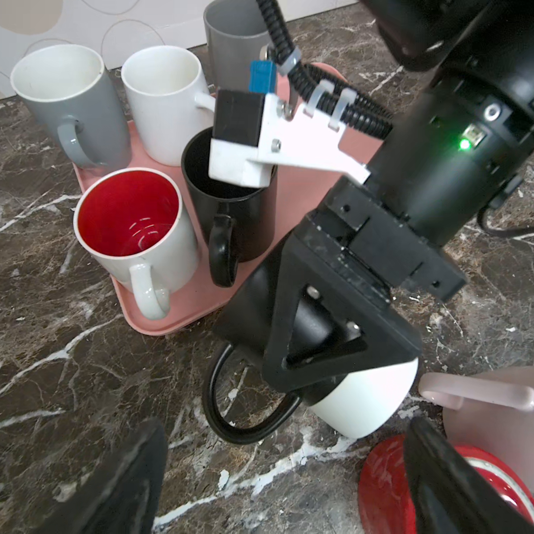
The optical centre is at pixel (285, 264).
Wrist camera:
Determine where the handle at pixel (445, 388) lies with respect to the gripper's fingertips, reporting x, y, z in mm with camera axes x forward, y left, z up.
(131, -123, -35)
